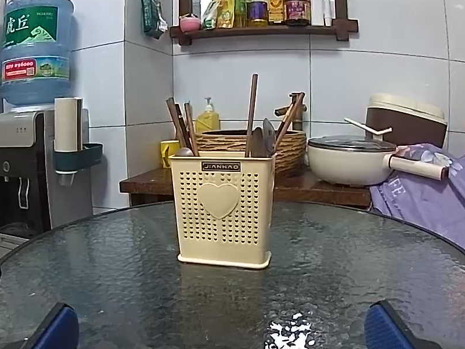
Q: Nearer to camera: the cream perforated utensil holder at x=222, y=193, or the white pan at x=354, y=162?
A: The cream perforated utensil holder, by the look of it.
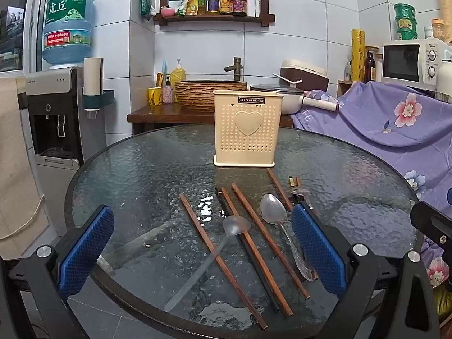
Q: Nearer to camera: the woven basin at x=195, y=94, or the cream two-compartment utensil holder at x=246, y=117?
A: The cream two-compartment utensil holder, by the look of it.
